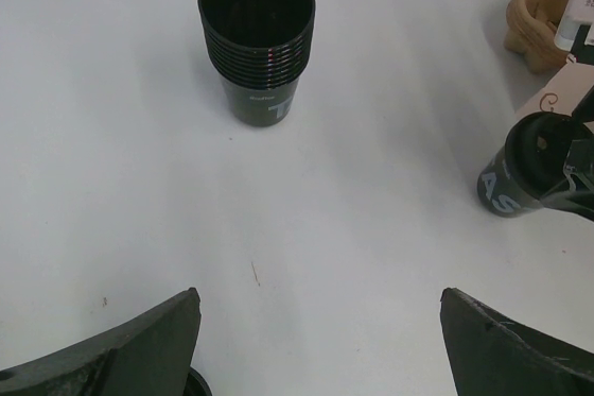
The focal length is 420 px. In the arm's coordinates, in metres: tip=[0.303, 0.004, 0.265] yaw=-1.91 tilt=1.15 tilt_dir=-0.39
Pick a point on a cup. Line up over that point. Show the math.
Cup: pixel (257, 31)
Where the gripper would land: (290, 339)
Offset right in the picture ≈ -0.038 m
Offset up in the picture ≈ 0.261 m
Picture right, in the arm's axes = (cos(yaw), sin(yaw)) = (cos(-1.91), sin(-1.91)) = (-0.333, -0.943)
Picture up, in the arm's axes = (-sin(yaw), cos(yaw)) = (0.943, -0.333)
Move = offset right × picture right + offset up × picture up = -0.038 × (-0.333, -0.943) + 0.261 × (0.943, -0.333) = (0.259, -0.051) m
Target = tip + move = (0.303, 0.004) + (0.259, -0.051) = (0.562, -0.047) m
Distance to move = √(0.259² + (-0.051)²) = 0.264 m
Lined up before moving (within 0.02 m)? 0.264 ≥ 0.02, so no
